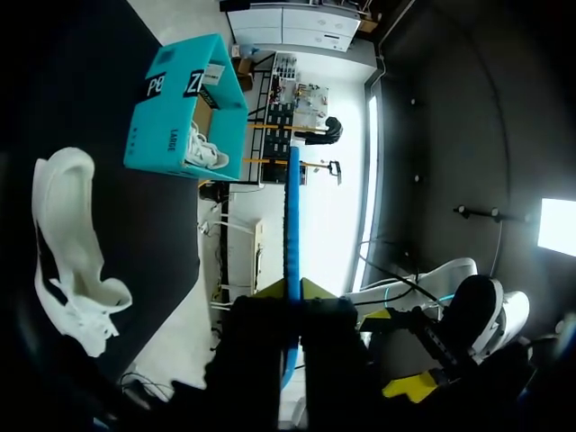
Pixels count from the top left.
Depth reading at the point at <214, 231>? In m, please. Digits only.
2.87
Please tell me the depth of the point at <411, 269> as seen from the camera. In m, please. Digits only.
2.60
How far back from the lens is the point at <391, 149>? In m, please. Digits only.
2.98
